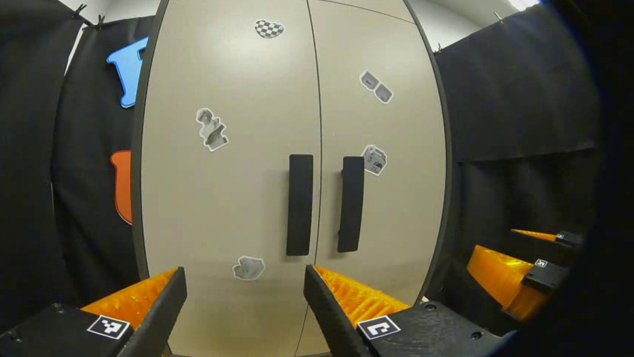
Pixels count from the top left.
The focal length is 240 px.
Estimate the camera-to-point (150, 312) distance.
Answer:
About 72 millimetres.
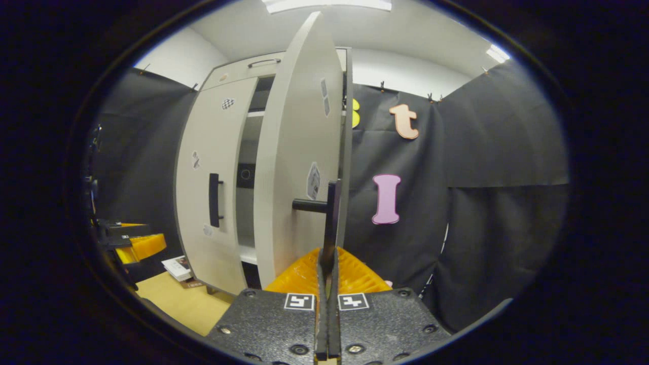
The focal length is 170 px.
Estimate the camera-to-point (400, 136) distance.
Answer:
About 855 millimetres.
